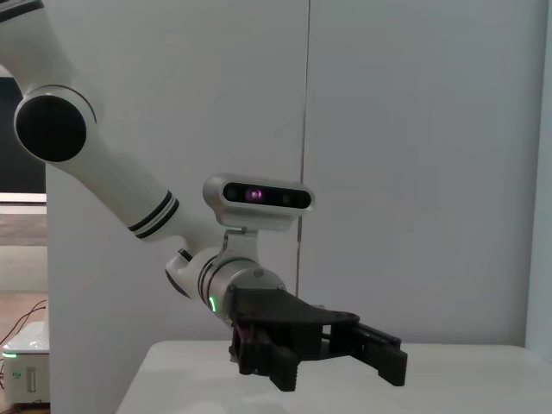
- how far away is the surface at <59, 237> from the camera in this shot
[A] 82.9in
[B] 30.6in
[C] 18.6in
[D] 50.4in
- [B]
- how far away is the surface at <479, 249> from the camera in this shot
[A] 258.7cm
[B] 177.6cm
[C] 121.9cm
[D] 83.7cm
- [D]
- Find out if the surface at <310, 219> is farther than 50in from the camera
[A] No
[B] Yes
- [A]
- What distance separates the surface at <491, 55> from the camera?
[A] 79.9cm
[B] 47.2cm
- [A]
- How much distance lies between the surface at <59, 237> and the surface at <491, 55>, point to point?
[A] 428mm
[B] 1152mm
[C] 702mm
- [C]
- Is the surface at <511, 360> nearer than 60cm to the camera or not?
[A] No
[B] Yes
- [A]
